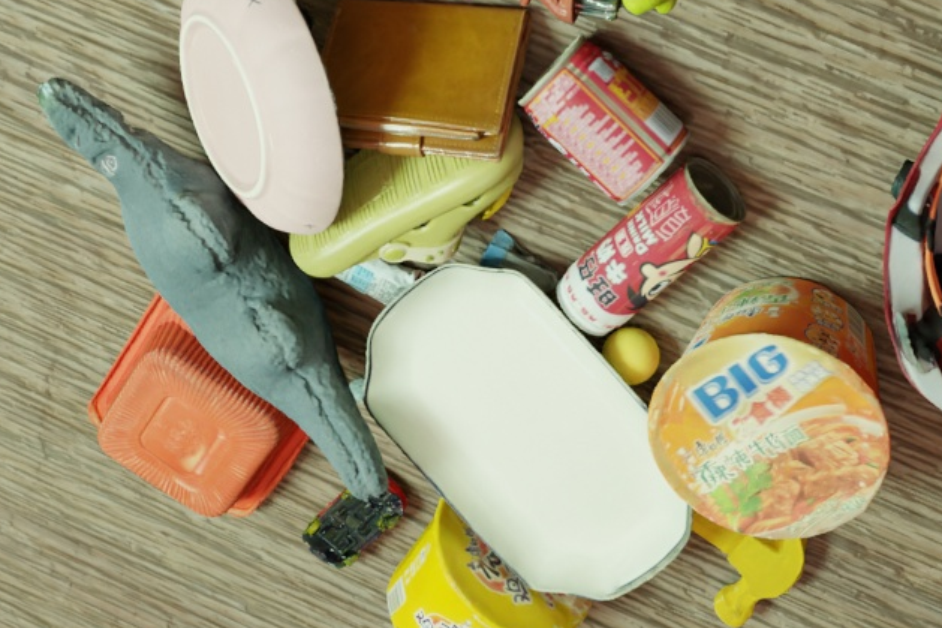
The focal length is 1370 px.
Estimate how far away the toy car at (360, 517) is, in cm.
110.6
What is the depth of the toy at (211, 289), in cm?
96.6
